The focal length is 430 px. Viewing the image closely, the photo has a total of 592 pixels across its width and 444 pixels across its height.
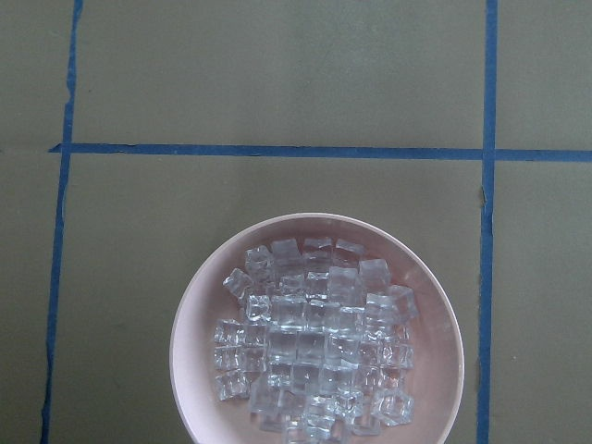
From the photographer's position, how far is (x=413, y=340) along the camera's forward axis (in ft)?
1.139

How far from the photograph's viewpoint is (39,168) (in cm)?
43.2

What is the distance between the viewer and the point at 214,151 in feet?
1.354

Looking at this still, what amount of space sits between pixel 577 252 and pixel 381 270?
0.179 m

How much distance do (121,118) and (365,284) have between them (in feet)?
0.944

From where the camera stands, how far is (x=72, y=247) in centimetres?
42.3

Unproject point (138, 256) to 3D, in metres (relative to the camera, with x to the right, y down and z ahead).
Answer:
(-0.154, 0.035, 0.415)

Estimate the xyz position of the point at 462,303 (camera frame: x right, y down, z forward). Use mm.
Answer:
(147, 74, 379)

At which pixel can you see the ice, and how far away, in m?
(314,341), 0.340 m

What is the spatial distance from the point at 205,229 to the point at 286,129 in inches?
4.81

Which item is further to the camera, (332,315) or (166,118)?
(166,118)

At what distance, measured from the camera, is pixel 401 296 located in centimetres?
33.7

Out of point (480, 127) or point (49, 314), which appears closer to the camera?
point (480, 127)

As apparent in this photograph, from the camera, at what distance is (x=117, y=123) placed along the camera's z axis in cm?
42.5

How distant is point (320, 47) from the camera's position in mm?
406

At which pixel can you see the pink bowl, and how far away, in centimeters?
(199,304), 32.8 centimeters

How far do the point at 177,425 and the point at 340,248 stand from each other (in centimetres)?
23.2

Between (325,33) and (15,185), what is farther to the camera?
(15,185)

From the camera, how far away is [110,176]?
423mm
